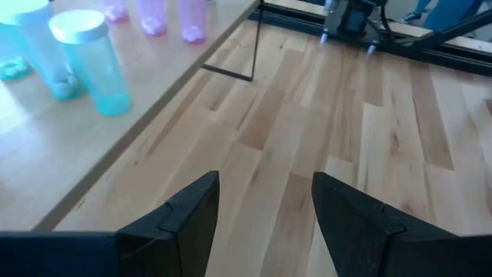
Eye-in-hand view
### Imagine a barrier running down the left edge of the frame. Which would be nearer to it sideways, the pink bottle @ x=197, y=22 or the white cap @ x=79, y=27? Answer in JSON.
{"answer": "the white cap"}

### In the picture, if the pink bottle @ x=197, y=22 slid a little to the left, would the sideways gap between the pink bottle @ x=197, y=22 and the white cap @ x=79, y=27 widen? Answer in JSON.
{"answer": "no"}

